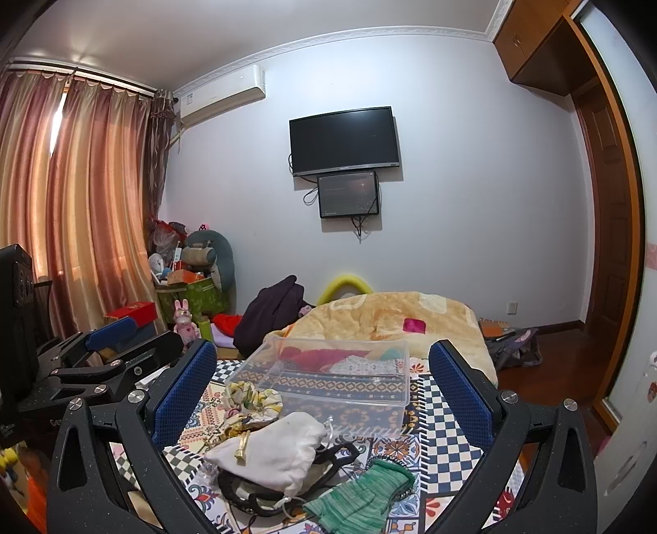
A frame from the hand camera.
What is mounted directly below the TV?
A smaller dark rectangular panel with cables hanging from it is below the TV.
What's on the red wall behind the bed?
The wall is actually pale white, not red, and it has a TV and a smaller dark panel on it.
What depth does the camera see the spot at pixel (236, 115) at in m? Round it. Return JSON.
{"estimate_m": 1.7}
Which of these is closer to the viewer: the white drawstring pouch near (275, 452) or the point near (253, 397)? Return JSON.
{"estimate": "white drawstring pouch"}
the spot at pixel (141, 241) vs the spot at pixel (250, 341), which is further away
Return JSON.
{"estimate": "spot at pixel (141, 241)"}
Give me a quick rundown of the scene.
It's a bedroom with a patterned sheet in front, holding a clear plastic bin, a whitish pouch and some bunched fabric items. A TV and an air conditioner are on the pale wall, with striped curtains on the left and a brown wooden door on the right. Black gripper jaws with blue pads reach in from both sides.
